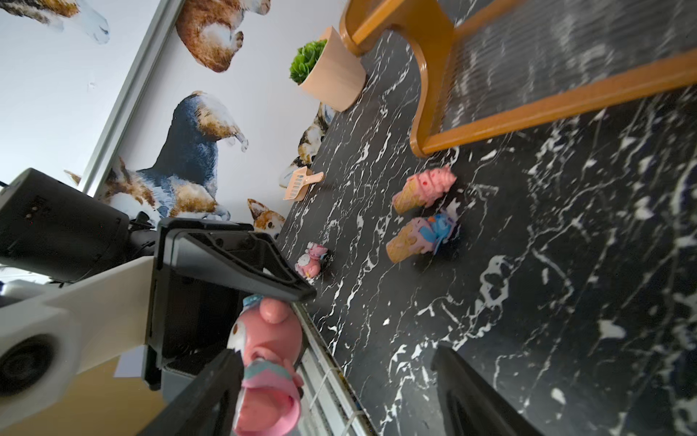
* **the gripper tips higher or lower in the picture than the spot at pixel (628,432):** higher
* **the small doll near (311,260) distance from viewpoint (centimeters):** 42.8
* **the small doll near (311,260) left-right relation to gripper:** left
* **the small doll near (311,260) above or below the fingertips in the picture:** above
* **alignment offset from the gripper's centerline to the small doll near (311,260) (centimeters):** 5.1 to the left; 16.1 down
